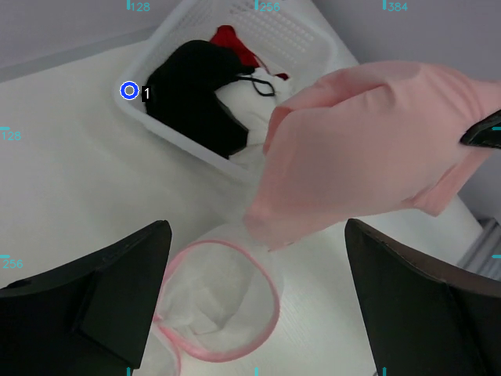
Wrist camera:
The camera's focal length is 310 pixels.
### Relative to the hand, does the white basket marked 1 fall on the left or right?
I'm going with left.

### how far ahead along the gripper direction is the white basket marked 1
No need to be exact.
Looks like 28 centimeters.

